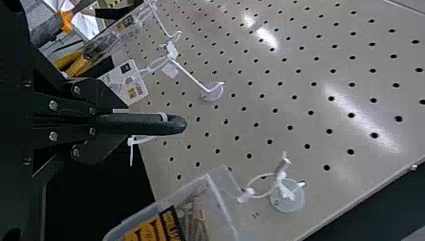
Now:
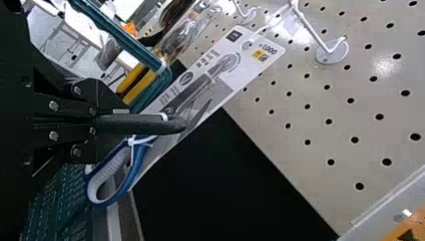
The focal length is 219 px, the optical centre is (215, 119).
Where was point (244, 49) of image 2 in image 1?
[126, 83]
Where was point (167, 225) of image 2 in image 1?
[67, 205]
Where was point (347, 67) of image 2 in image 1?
[215, 107]
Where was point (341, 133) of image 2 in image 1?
[193, 156]
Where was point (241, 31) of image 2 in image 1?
[131, 66]
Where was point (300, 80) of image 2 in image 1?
[185, 108]
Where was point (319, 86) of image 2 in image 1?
[194, 117]
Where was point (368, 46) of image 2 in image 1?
[232, 95]
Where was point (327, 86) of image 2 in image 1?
[198, 118]
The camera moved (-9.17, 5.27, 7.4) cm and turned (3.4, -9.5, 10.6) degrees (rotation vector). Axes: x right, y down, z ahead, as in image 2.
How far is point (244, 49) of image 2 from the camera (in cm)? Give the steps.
In image 1: (126, 83)
Lens distortion: small
Without the rotation = (126, 83) rotated by (-3.4, 9.5, -10.6) degrees = (163, 110)
Parallax in x = 163 - 244 = -81 px
Pixels from centre = 163 - 215 = -52 px
Depth = (focal length · move right - pixels from centre · move ahead) / parallax = (219 · (-9.17) - (-52) · 7.4) / (-81) = (-2008.23 - (-384.8)) / (-81) = -1623.43 / (-81) = 20.0 cm
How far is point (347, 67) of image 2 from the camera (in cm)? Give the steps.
In image 1: (215, 107)
Lens distortion: small
Without the rotation = (215, 107) rotated by (-3.4, 9.5, -10.6) degrees = (250, 117)
Parallax in x = 250 - 347 = -97 px
Pixels from centre = 250 - 215 = 35 px
Depth = (focal length · move right - pixels from centre · move ahead) / parallax = (219 · (-9.17) - 35 · 7.4) / (-97) = (-2008.23 - 259) / (-97) = -2267.23 / (-97) = 23.4 cm
